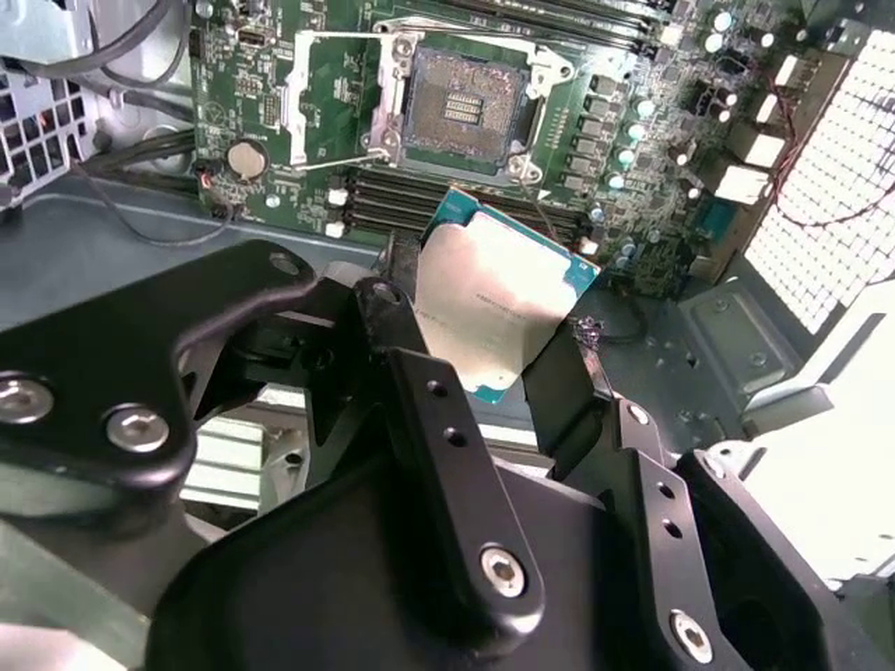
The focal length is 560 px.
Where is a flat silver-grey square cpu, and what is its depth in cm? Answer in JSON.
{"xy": [497, 294], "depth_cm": 14.3}
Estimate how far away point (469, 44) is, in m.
0.274
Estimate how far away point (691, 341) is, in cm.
28.6
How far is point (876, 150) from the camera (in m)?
0.223
